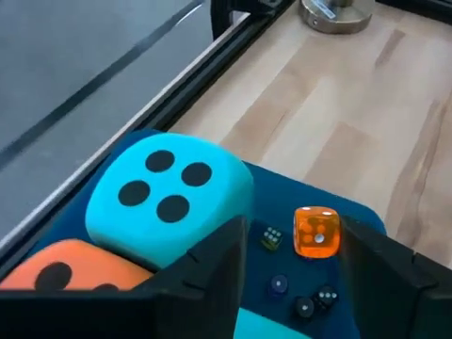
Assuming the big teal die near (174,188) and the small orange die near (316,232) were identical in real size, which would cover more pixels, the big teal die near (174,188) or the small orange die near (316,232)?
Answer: The small orange die
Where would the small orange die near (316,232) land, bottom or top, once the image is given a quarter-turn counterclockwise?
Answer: Top
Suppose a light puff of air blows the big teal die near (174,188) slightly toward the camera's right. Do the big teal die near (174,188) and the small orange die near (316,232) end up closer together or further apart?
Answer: Closer together
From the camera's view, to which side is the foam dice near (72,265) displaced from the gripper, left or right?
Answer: Left
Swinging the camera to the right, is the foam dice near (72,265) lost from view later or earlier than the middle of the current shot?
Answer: Earlier
